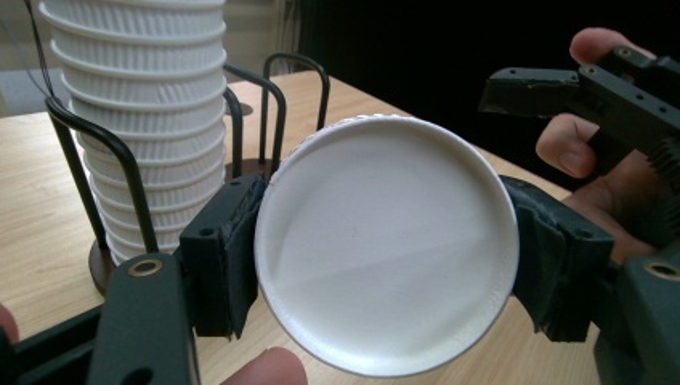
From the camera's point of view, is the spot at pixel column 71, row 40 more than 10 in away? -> No.
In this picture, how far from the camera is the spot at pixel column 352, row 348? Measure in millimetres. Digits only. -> 84
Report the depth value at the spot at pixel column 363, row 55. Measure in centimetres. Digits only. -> 142.7
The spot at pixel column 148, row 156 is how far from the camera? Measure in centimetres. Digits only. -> 17.8
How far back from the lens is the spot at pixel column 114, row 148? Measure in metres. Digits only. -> 0.159
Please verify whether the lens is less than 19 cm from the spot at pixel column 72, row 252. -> No.
